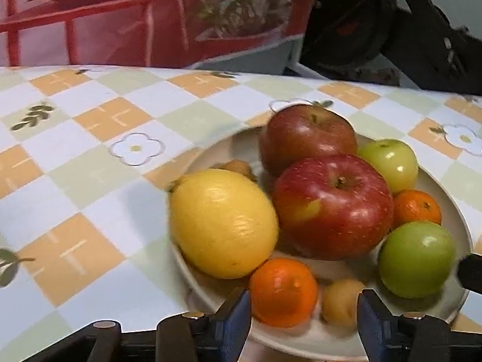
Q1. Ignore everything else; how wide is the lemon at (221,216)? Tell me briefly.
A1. I'd say 5.6 centimetres.

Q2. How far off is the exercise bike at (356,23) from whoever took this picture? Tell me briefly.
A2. Its depth is about 123.4 centimetres.

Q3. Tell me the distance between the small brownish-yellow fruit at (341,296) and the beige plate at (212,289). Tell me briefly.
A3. It's about 6.9 centimetres.

